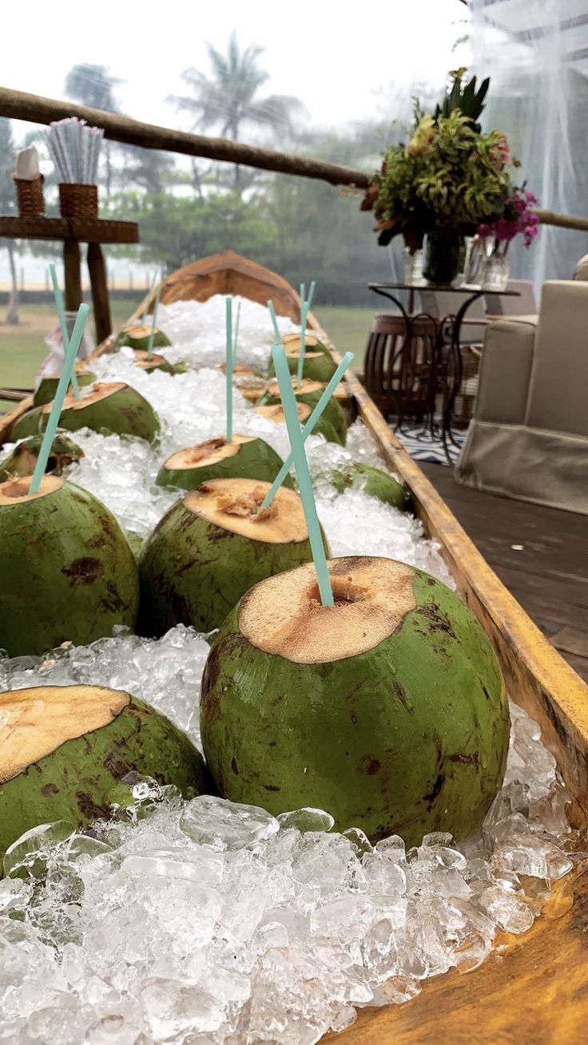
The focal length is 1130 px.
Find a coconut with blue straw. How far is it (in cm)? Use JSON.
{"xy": [355, 690], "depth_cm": 65.5}
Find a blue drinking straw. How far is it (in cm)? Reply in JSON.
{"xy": [303, 473], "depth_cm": 67.5}
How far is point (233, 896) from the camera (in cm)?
63.7
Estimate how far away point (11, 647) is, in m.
0.734
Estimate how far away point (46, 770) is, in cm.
65.2
